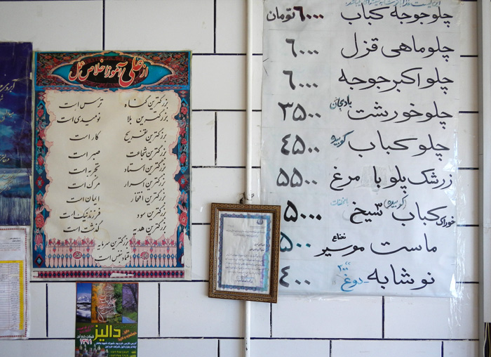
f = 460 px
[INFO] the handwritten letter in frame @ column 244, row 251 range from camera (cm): 138.3
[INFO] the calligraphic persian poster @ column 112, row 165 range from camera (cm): 138.9
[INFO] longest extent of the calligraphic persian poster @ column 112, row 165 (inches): 26.6
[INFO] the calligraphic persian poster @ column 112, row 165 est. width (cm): 46.6
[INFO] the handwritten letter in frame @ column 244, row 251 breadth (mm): 206
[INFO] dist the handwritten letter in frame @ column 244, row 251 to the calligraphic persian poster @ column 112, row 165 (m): 0.477
